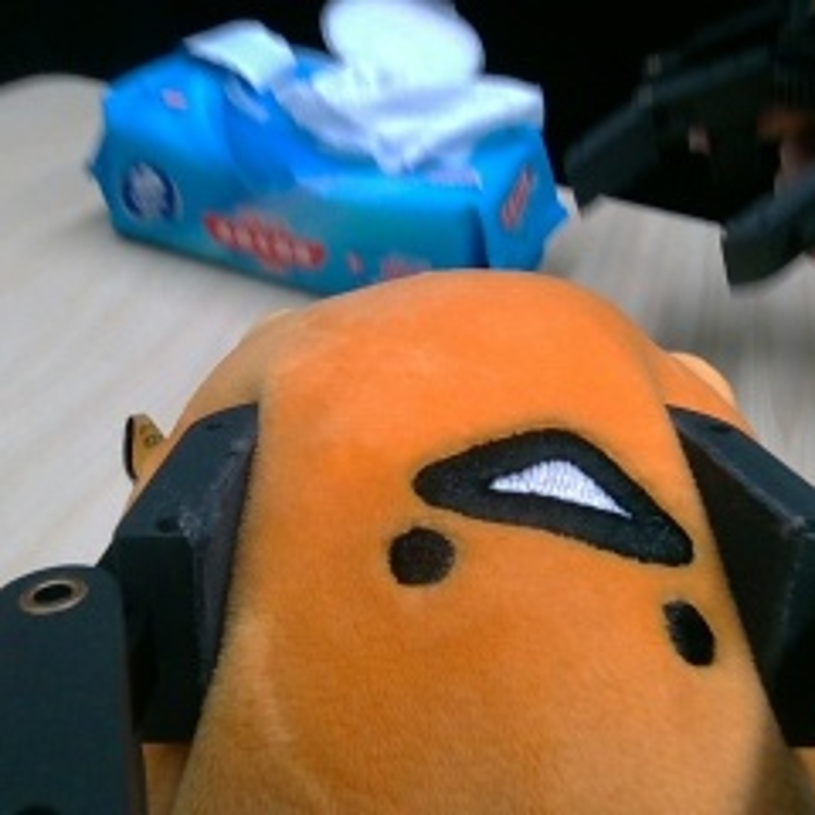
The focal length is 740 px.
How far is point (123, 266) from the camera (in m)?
0.348
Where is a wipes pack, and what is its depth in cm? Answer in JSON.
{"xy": [317, 168], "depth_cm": 30.8}
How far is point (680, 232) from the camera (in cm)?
43.2
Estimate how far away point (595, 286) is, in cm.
37.0
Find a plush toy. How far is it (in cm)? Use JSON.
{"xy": [483, 660], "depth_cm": 6.9}
